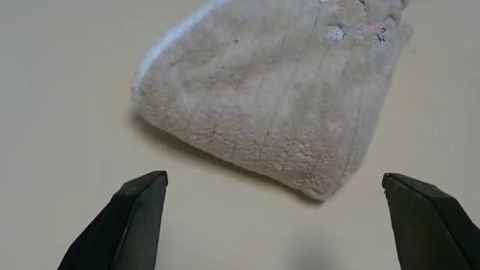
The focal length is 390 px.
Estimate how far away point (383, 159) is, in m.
0.221
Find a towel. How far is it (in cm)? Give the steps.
Location: (270, 80)
Edge pixels: (203, 8), (388, 86)
Apparent size = sqrt((388 - 203)^2 + (86 - 8)^2) = 201 px
True size ≈ 11.7 cm
Distance = focal length * true size / apparent size = 390 * 11.7 / 201 = 22.7 cm
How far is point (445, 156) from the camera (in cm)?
22.4
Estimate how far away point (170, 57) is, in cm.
21.1
